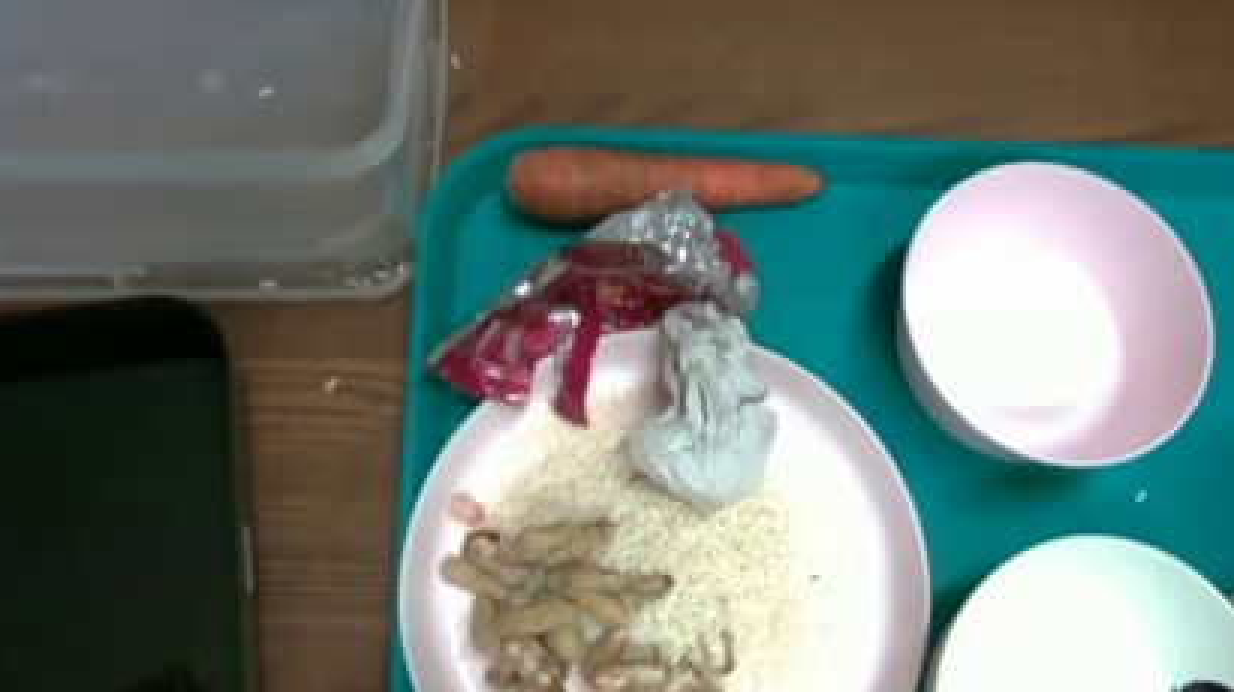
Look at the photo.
If the robot turned its wrist camera as little as possible so that the bowl at pixel x=1057, y=314 ended up dead centre, would it turn right or left?
right
Splitting the photo down the middle, which half would be safe to throw away if the bowl at pixel x=1057, y=314 is needed, right or left?
left
